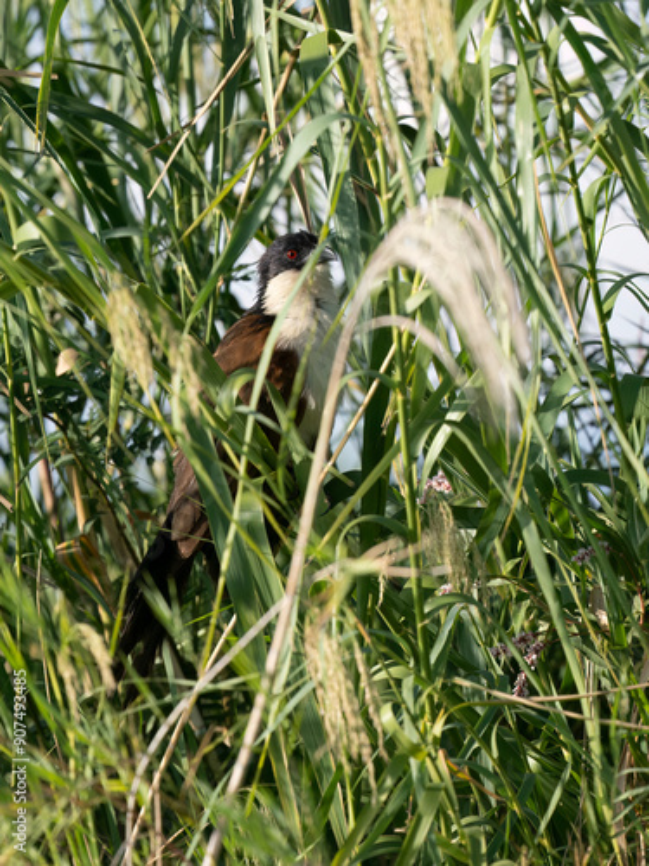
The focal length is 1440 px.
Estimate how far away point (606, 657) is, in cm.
89.9
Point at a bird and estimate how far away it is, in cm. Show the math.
Pixel: (281, 376)
Endpoints: (118, 678), (326, 248)
Span in pixels = sqrt((326 - 118)^2 + (678 - 248)^2) = 478 px
True span ≈ 40.0 cm
Depth = focal length * true span / span in pixels = 1440 * 40.0 / 478 = 120.5 cm
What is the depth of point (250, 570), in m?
0.856
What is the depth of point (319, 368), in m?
1.197
